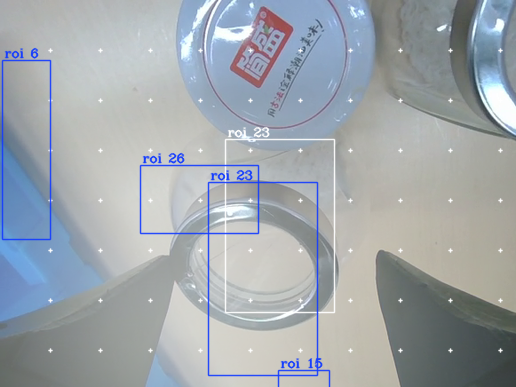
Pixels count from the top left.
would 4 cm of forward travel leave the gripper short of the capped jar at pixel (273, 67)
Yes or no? No.
